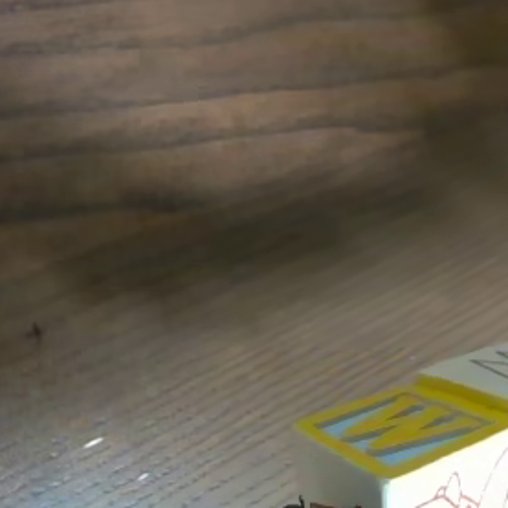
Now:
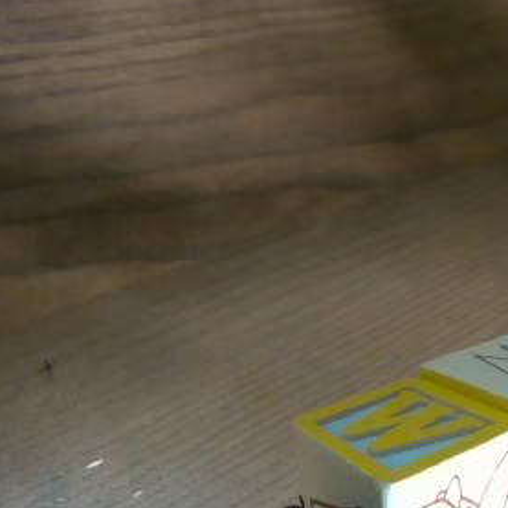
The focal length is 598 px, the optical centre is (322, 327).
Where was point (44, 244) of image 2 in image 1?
[30, 187]
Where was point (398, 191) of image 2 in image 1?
[433, 135]
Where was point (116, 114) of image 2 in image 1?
[112, 34]
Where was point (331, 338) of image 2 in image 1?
[358, 300]
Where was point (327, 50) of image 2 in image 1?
out of view
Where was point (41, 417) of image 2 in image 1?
[29, 389]
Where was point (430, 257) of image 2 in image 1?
[466, 210]
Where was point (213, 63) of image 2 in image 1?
out of view
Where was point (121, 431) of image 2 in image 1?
[123, 405]
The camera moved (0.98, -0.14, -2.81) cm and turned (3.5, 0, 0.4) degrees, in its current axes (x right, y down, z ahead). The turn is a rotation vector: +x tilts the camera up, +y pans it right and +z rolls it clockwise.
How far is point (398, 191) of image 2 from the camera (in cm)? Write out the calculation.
Same point in image 1: (433, 135)
Lens distortion: small
Corrected for the turn = (433, 135) rotated by (-3.5, 0, -0.4) degrees = (430, 174)
Parallax in x = 430 - 398 = 32 px
Pixels from centre = 430 - 322 = 108 px
Depth = (focal length · move right - pixels from centre · move ahead) / parallax = (598 · 0.98 - 108 · (-2.81)) / 32 = (586.04 - (-303.48)) / 32 = 889.52 / 32 = 27.8 cm
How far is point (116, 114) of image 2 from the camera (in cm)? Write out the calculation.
Same point in image 1: (112, 34)
Lens distortion: small
Corrected for the turn = (112, 34) rotated by (-3.5, 0, -0.4) degrees = (116, 79)
Parallax in y = 79 - 114 = -35 px
Pixels from centre = 79 - 327 = -248 px
Depth = (focal length · move down - pixels from centre · move ahead) / parallax = (598 · (-0.14) - (-248) · (-2.81)) / (-35) = (-83.72 - 696.88) / (-35) = -780.6 / (-35) = 22.3 cm
